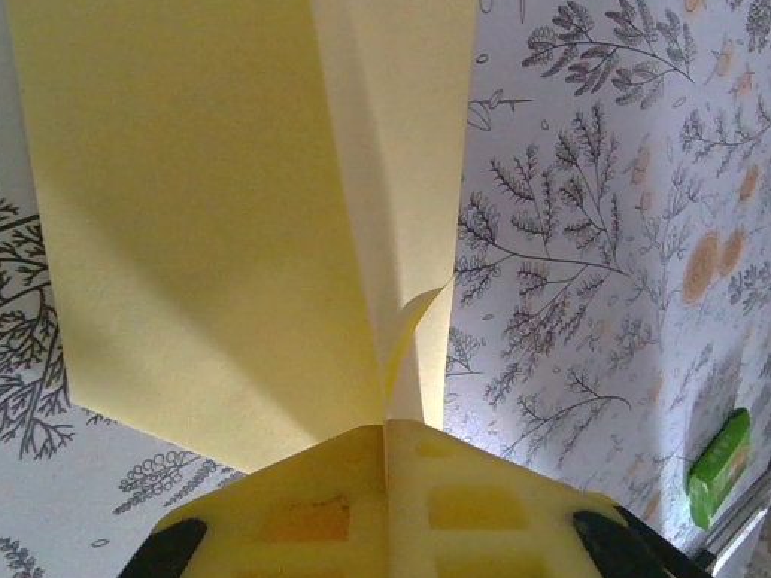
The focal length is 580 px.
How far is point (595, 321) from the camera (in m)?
0.231
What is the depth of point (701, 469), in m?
0.389
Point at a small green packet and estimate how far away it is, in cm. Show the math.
Location: (716, 472)
Edge pixels: (691, 512), (749, 417)
Apparent size = sqrt((749 - 691)^2 + (512 - 417)^2) = 111 px
Real size: about 8.0 cm
Distance from the camera = focal length * real size / apparent size = 580 * 8.0 / 111 = 41.8 cm
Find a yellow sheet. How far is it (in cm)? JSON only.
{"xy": [245, 133], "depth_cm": 10.4}
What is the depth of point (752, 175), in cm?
30.4
